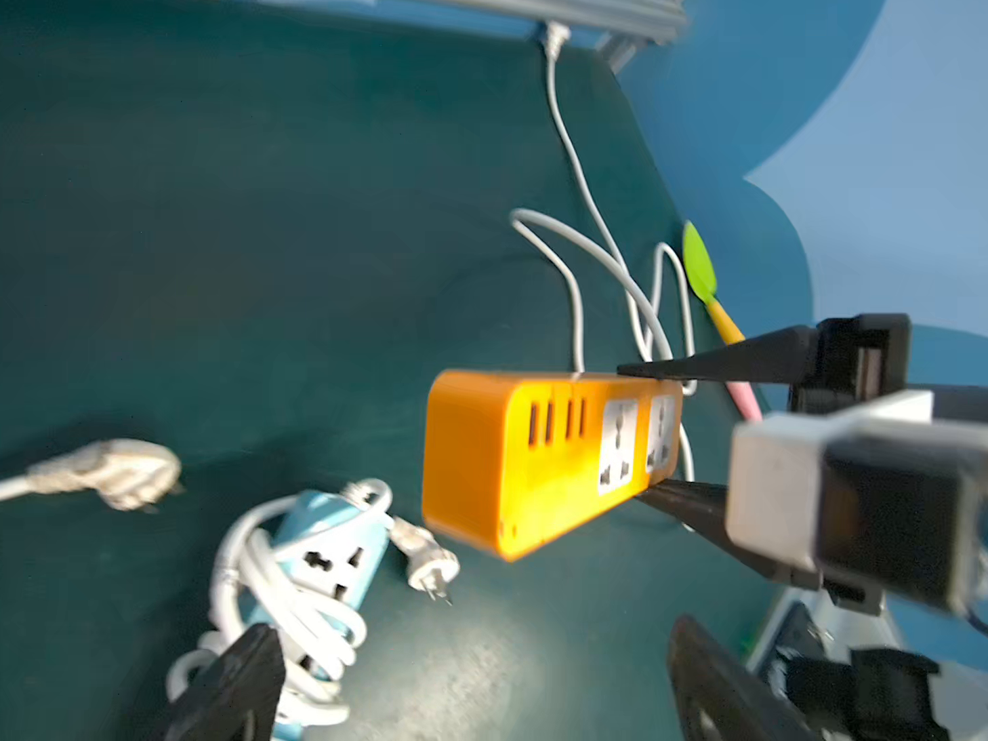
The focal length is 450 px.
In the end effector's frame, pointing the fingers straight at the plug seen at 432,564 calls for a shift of 25 mm to the left and 151 mm down.
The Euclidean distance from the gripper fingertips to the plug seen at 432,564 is 212 mm.
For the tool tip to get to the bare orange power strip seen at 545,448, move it 23 mm to the right, 2 mm up and 54 mm forward.
